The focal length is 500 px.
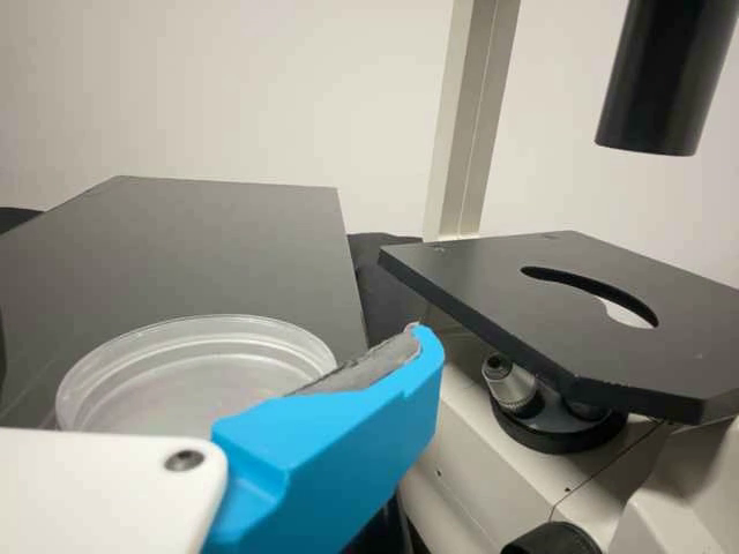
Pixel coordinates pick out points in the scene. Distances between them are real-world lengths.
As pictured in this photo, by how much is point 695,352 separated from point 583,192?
76.3cm

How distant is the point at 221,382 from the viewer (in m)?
0.213

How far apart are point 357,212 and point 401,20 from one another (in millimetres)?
355

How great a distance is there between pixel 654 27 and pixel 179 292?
28.1 cm

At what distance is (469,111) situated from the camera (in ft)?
1.175

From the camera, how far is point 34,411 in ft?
0.638

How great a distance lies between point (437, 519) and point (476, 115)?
28.2 centimetres

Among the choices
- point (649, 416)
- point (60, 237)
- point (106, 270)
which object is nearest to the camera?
point (649, 416)

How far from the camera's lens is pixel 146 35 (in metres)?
0.884

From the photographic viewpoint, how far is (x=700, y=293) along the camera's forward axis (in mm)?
297

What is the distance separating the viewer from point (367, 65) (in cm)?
91.3

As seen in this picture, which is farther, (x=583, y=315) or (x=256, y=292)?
(x=256, y=292)

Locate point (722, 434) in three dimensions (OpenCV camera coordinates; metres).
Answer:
(0.144, 0.065, 0.209)

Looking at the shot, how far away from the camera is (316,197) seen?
55.9 cm

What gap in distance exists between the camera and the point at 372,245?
1.018 m

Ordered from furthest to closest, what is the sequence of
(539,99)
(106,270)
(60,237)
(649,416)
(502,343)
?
(539,99), (60,237), (106,270), (502,343), (649,416)

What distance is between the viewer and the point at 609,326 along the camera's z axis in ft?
0.797

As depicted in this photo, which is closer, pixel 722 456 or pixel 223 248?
pixel 722 456

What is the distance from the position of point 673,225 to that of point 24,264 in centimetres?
99.3

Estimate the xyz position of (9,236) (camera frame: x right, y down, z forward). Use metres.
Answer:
(-0.265, -0.029, 0.374)

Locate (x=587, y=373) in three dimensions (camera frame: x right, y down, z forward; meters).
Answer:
(0.085, 0.038, 0.199)

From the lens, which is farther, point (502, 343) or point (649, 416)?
point (502, 343)

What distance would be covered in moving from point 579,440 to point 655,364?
83mm
